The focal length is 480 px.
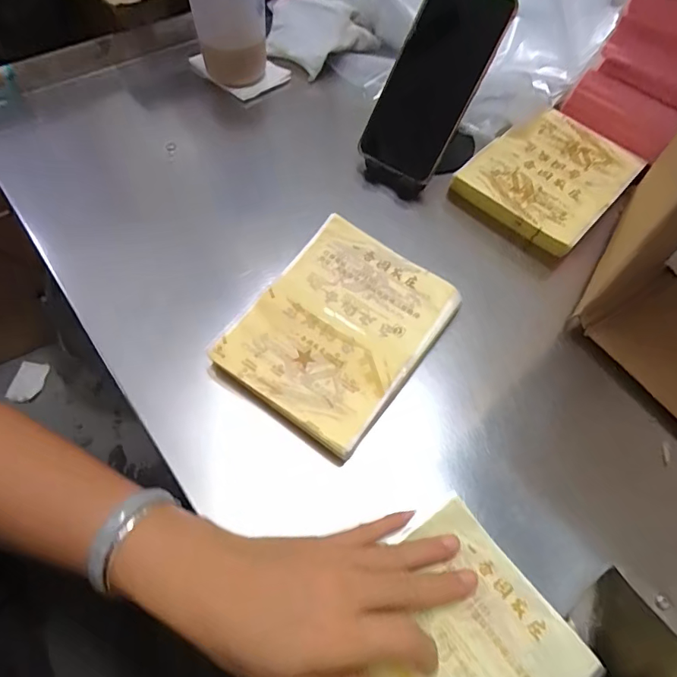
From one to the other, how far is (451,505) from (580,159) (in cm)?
36.4

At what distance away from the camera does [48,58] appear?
0.487m

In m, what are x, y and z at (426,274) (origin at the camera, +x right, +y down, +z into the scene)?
(0.072, -0.052, 0.386)

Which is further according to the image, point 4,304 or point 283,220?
point 4,304

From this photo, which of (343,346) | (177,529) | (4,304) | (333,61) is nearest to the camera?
(177,529)

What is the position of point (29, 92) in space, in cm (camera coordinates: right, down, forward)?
(-35.0, -27.8, 54.0)

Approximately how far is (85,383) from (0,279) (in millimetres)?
311

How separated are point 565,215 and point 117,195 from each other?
666 mm

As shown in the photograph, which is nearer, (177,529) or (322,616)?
(322,616)

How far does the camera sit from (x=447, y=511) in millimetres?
310

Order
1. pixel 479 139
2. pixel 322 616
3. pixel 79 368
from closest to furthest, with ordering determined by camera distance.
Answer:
pixel 322 616 → pixel 479 139 → pixel 79 368

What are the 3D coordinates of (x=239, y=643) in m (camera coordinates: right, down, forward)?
(-0.050, 0.152, 0.238)

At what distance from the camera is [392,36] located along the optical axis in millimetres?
558

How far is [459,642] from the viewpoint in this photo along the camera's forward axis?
0.910 ft

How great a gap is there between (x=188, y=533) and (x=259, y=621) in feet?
0.199

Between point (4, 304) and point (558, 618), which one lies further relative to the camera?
point (4, 304)

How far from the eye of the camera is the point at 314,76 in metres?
0.534

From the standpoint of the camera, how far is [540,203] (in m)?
0.433

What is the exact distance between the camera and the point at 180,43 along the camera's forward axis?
56.0cm

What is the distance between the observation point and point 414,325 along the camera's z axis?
1.206 feet

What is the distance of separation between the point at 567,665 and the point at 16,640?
34.2cm

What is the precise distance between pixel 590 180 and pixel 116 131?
54.9 cm

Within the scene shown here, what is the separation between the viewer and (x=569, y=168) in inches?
18.14
